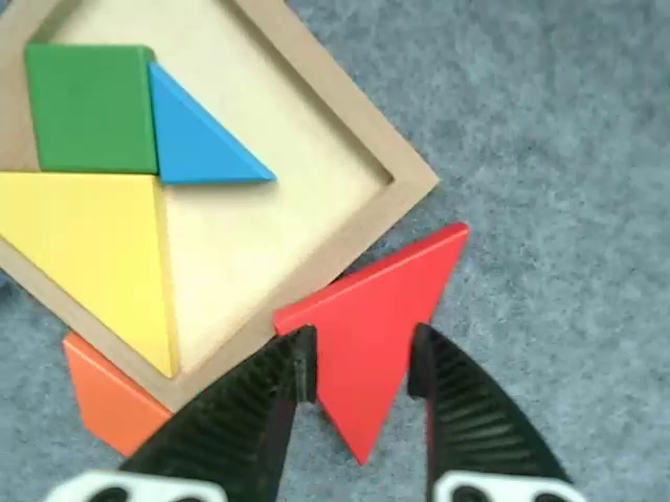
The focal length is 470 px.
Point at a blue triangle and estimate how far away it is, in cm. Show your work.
Position in the image: (199, 152)
Opposite edges: (160, 176), (214, 119)
Apparent span = sqrt((214 - 160)**2 + (176 - 119)**2) = 79 px
True span ~ 2.4 cm
Distance = focal length * true span / apparent span = 470 * 2.4 / 79 = 14.3 cm
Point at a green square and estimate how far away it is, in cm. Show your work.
Position in the image: (89, 89)
Opposite edges: (91, 46), (91, 172)
Apparent span = 172 - 46 = 126 px
True span ~ 3.6 cm
Distance = focal length * true span / apparent span = 470 * 3.6 / 126 = 13.4 cm
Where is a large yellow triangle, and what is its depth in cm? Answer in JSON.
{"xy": [91, 229], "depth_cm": 14.8}
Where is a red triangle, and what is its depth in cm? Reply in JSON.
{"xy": [366, 314], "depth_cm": 14.7}
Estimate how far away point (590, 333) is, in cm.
16.2
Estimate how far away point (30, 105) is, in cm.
13.9
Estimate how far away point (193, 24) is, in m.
0.139
